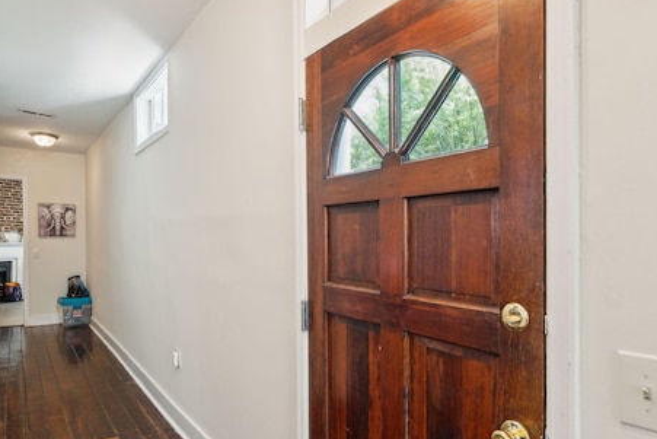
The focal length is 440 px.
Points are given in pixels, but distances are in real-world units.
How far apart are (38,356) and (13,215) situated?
2581mm

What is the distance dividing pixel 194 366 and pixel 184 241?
2.69 feet

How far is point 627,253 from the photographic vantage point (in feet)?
2.68

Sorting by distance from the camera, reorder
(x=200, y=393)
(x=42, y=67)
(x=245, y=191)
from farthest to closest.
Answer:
(x=42, y=67)
(x=200, y=393)
(x=245, y=191)

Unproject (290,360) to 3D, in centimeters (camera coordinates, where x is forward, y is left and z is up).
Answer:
(180, 16, -59)

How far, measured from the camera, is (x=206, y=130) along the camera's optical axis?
8.41 ft

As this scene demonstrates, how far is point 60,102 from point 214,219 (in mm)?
2983

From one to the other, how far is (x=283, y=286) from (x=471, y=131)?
105cm

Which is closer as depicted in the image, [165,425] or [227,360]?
[227,360]

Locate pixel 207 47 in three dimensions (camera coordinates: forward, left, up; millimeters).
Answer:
(2563, 722, 1018)

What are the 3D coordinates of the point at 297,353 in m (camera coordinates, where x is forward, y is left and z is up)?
(1.69, 0.12, -0.53)

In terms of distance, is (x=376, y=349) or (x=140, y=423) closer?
(x=376, y=349)

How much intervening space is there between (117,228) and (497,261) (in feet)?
15.2

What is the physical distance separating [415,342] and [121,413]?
288cm

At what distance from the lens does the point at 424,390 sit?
118 cm

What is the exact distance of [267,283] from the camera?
6.40 ft

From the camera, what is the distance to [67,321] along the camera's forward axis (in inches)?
234

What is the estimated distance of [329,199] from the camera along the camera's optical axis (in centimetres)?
153

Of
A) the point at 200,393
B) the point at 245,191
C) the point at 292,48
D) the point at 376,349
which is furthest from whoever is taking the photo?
the point at 200,393

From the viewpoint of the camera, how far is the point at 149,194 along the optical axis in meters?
3.63

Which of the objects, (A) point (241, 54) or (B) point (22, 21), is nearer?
(A) point (241, 54)

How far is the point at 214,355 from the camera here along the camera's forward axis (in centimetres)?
246

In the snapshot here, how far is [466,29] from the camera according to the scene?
1075 mm
